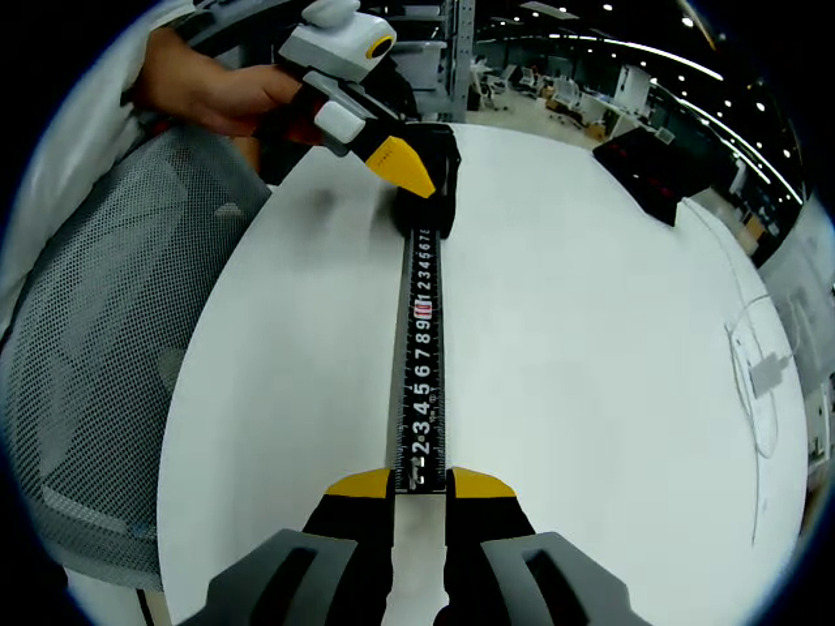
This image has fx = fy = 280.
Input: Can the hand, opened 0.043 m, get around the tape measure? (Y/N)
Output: Y
